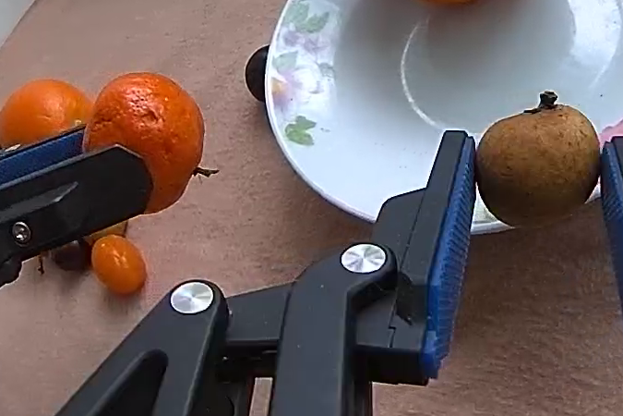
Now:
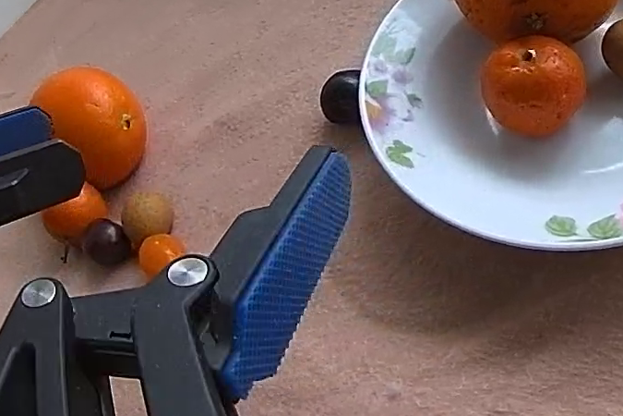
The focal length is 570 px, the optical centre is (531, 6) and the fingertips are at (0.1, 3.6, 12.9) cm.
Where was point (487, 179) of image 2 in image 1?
[399, 151]
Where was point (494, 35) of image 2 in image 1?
out of view
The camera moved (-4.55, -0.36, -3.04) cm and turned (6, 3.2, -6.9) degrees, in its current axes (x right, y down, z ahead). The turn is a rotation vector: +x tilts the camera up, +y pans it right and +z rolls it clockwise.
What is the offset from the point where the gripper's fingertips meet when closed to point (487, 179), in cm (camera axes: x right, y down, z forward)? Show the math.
In image 1: (399, 151)
Lens distortion: small
Corrected for the turn = (399, 151) rotated by (-6, -3.2, 6.9) degrees = (339, 199)
Disparity in x = 339 - 487 = -148 px
Pixels from centre = 339 - 531 = -192 px
Depth = (focal length × move right - pixels from centre × move ahead) / disparity = (570 × (-4.55) - (-192) × (-3.04)) / (-148) = (-2593.5 - 583.68) / (-148) = -3177.18 / (-148) = 21.5 cm
Right of the camera ≈ -1.7 cm
Down from the camera ≈ 6.7 cm
Offset = (right, down, depth) - fingertips = (-1.7, 6.7, 21.5) - (0.1, 3.6, 12.9) = (-1.8, 3.1, 8.6) cm
If I closed now, would that point be between the fingertips? no
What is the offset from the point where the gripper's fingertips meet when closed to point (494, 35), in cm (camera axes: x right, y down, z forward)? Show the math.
In image 1: out of view, so can't triangulate
Estimated depth ≈ 24.4 cm
Right of the camera = (x - centre x) × depth / focal length = (494 - 531) × 24.4 / 570 = -1.6 cm
Down from the camera = (y - centre y) × depth / focal length = (35 - 6) × 24.4 / 570 = 1.2 cm
Offset = (right, down, depth) - fingertips = (-1.6, 1.2, 24.4) - (0.1, 3.6, 12.9) = (-1.7, -2.4, 11.5) cm
If I closed now, would that point be between the fingertips? no
